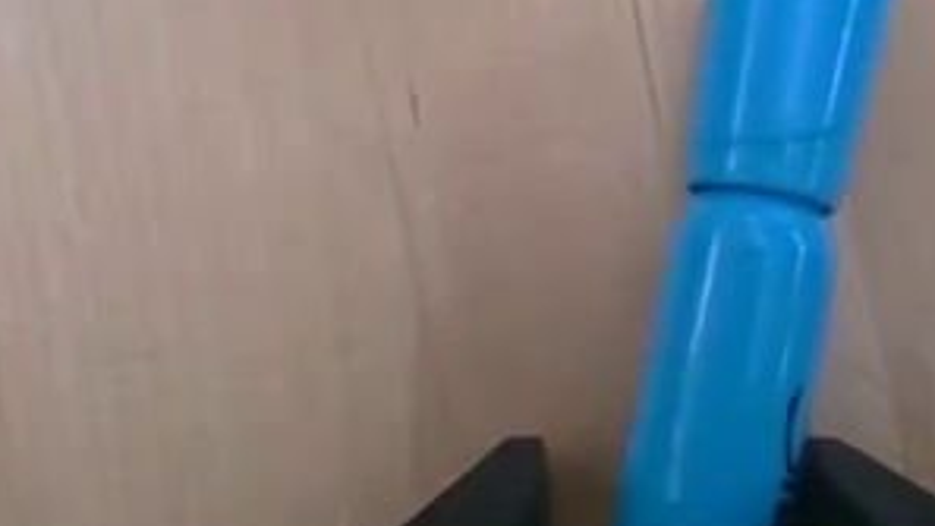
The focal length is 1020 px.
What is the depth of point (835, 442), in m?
0.10
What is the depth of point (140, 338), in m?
0.10
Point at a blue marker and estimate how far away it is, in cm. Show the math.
Pixel: (798, 4)
Edge pixels: (644, 394), (808, 424)
Size in pixels = √((808 - 644)² + (424 - 394)²) = 167 px
Real size ≈ 1.5 cm
Distance from the camera = focal length × real size / size in pixels = 1020 × 1.5 / 167 = 9.2 cm
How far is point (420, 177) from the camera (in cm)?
10.1
